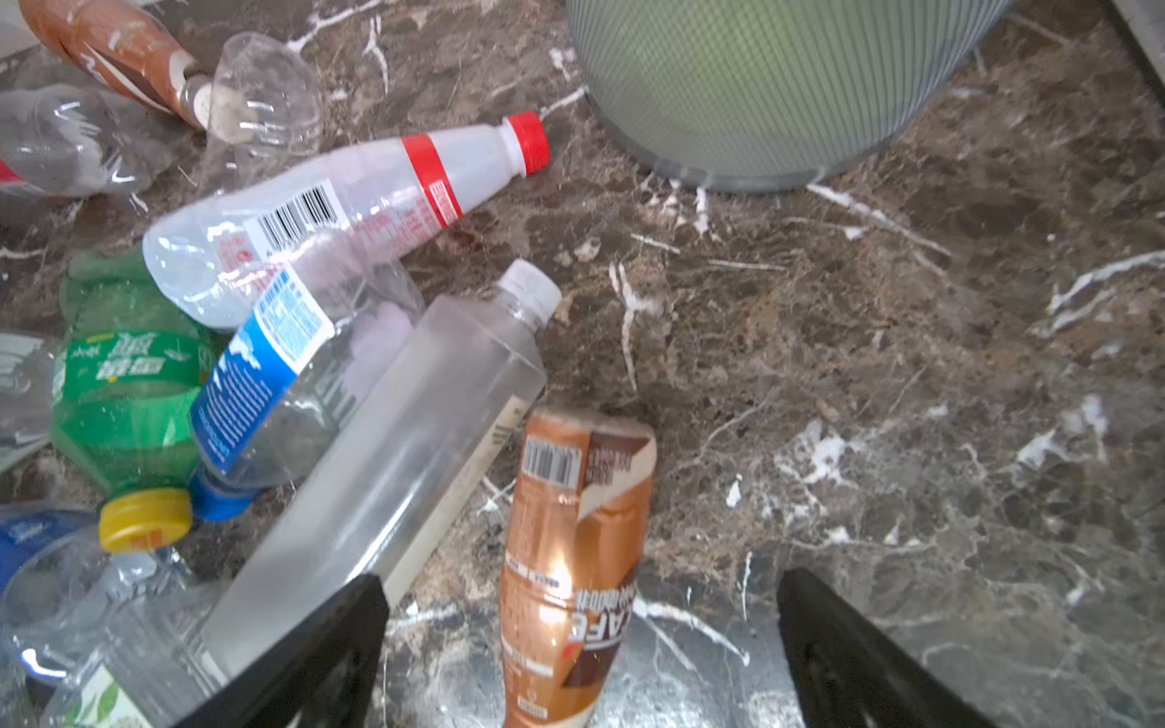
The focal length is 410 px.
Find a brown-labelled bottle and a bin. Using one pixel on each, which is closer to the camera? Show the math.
Brown-labelled bottle: pixel (574, 535), depth ≈ 15.2 cm
Bin: pixel (756, 94), depth ≈ 17.4 cm
Comparison: 15.2 < 17.4
Answer: brown-labelled bottle
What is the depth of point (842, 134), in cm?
18.8
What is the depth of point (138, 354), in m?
0.203
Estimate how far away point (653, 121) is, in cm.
20.8
